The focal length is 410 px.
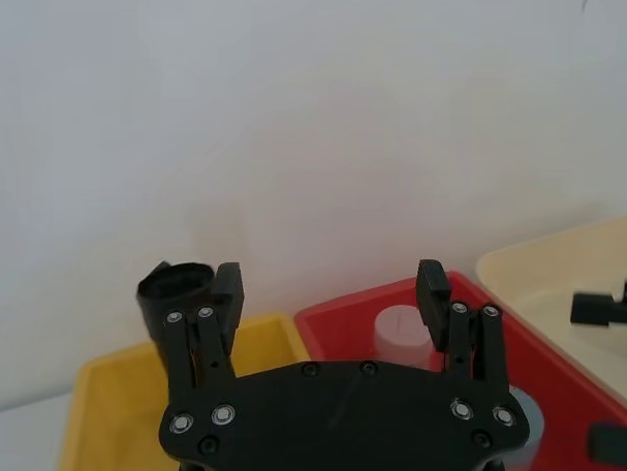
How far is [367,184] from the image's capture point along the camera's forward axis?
0.411 metres

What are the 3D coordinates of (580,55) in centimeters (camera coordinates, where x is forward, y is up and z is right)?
(43.0, 19.2, 28.4)

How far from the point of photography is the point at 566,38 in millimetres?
415

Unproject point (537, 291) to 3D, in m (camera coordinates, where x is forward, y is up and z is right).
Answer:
(0.486, -0.068, 0.271)

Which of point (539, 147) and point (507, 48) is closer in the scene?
point (507, 48)

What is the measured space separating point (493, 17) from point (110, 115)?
0.351 meters

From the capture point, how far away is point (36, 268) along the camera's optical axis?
0.352 metres

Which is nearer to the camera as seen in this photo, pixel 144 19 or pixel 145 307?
pixel 145 307

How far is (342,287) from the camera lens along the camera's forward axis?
451mm

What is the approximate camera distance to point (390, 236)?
0.447 meters

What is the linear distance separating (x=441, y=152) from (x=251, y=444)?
0.383 m

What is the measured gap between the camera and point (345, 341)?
0.409m

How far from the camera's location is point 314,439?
0.101 meters

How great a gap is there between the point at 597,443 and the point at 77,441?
319 mm

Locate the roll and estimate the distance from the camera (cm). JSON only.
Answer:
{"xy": [170, 293], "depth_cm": 26.1}

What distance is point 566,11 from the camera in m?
0.404

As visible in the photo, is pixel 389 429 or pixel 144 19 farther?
pixel 144 19

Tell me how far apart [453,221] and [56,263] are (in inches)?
16.03
